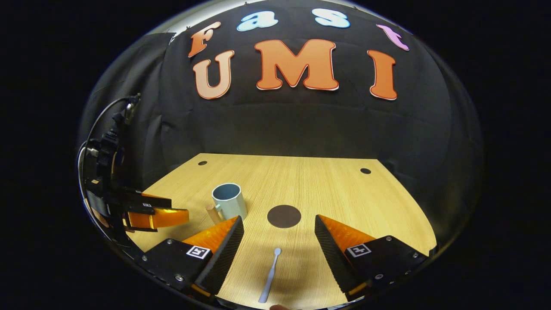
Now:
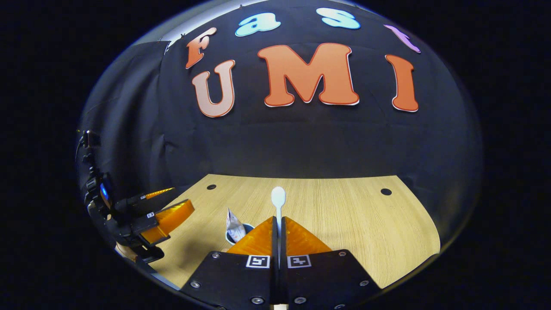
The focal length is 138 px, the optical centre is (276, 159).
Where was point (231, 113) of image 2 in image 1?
[226, 95]
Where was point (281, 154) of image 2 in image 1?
[268, 132]
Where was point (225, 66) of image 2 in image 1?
[225, 55]
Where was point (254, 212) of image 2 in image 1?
[240, 180]
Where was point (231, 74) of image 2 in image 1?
[230, 62]
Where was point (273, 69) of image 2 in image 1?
[266, 59]
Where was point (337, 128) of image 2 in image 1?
[318, 110]
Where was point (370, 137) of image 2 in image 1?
[349, 119]
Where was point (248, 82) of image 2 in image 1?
[244, 69]
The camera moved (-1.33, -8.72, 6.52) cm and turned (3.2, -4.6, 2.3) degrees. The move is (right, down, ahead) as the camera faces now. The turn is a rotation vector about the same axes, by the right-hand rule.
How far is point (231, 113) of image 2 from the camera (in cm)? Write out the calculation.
Same point in image 1: (226, 95)
Lens distortion: too large to triangulate
Depth by eye ≈ 57.8 cm
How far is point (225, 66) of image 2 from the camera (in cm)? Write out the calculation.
Same point in image 1: (225, 55)
Lens distortion: too large to triangulate
Depth by eye ≈ 45.4 cm
